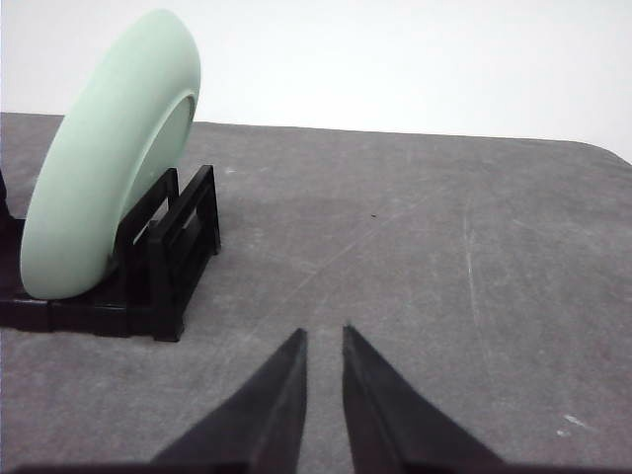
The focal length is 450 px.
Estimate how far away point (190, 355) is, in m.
0.286
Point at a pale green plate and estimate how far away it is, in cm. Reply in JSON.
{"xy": [123, 132], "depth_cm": 22.1}
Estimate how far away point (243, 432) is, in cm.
7.4
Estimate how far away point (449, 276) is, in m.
0.376
